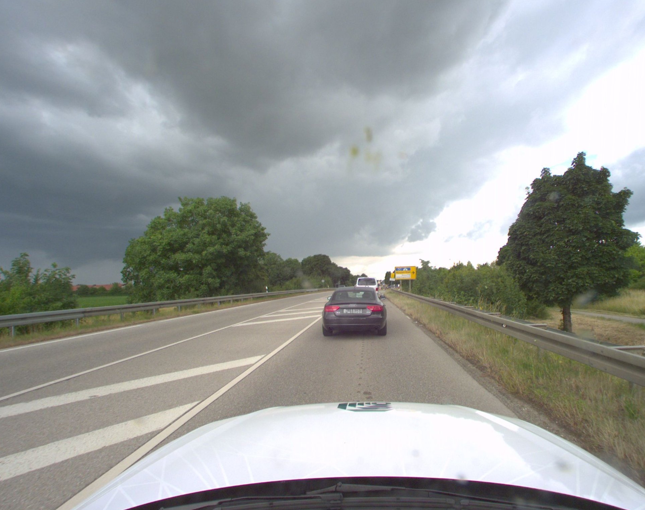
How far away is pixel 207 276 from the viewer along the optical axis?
87.9 ft

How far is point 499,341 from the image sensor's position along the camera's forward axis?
19.2 feet

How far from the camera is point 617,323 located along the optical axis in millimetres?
18710

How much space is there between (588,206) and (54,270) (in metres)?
22.0

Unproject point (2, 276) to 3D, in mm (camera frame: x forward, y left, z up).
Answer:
(13958, 12065, -887)

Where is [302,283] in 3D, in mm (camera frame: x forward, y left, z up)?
(56551, 3162, -4969)

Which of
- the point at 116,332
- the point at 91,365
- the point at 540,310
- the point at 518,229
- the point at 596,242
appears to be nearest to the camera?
the point at 91,365

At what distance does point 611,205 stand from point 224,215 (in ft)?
87.9

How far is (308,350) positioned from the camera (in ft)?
24.0

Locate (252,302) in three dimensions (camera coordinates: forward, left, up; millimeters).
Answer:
(26228, 5308, -3736)

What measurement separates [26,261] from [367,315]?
1303 cm

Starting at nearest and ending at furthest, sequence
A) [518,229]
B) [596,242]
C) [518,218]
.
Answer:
1. [596,242]
2. [518,229]
3. [518,218]

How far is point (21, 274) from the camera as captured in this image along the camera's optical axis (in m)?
13.3

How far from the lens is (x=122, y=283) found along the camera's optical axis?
29855 millimetres

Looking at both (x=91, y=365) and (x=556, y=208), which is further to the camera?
(x=556, y=208)

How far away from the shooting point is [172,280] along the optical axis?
26.6 meters

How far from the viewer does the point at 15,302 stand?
1135 centimetres

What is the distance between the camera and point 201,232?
28563 mm

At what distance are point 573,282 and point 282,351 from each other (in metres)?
12.8

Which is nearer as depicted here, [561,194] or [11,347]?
[11,347]

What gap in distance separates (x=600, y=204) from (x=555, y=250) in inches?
107

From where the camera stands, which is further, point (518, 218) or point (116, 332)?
point (518, 218)

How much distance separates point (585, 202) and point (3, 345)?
20541 millimetres
